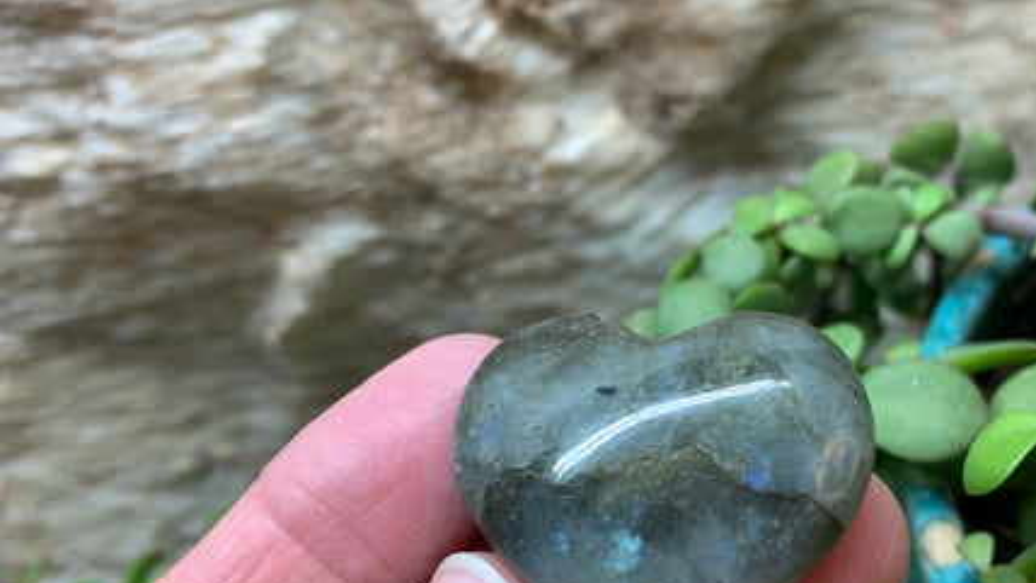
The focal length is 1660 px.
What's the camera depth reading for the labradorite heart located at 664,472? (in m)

~0.154 metres

